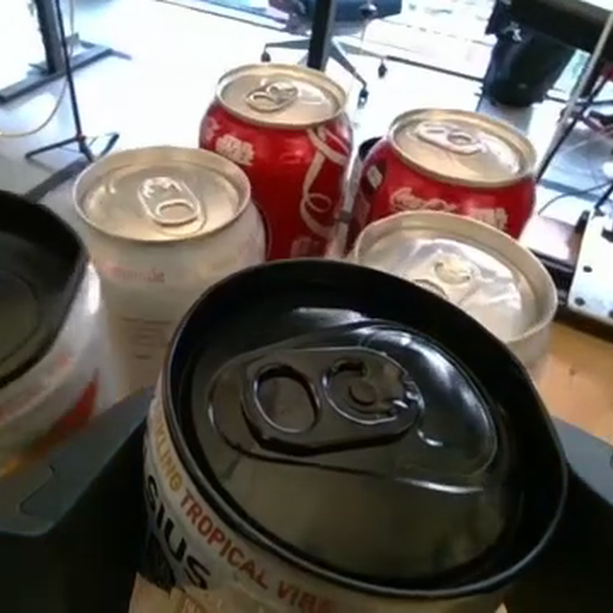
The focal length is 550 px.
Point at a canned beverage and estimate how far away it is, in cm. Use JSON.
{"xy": [433, 247], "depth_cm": 15.5}
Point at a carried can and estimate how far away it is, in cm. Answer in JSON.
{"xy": [452, 162], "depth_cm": 19.0}
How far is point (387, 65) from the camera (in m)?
3.050
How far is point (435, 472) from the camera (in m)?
0.068
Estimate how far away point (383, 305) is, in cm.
8.9
